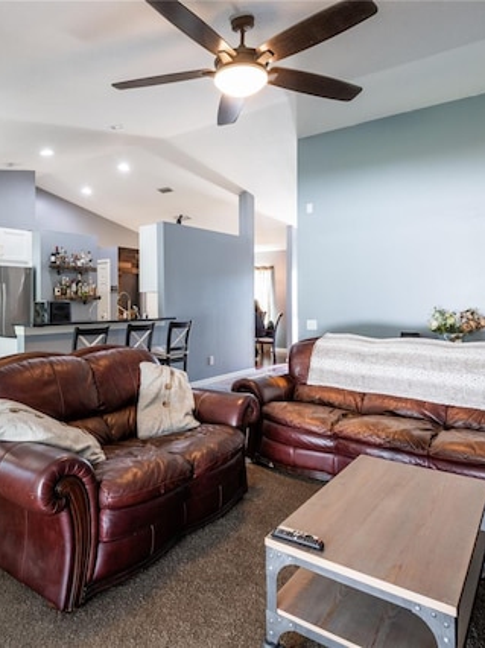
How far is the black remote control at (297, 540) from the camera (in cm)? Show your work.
Opposite edges: (272, 530), (324, 545)
True size across the view ~ 18.2 cm
Size in pixels = sqrt((324 - 272)**2 + (545 - 530)**2) = 54 px
Focal length ~ 450 px
Depth = focal length * true size / size in pixels = 450 * 18.2 / 54 = 151.7 cm
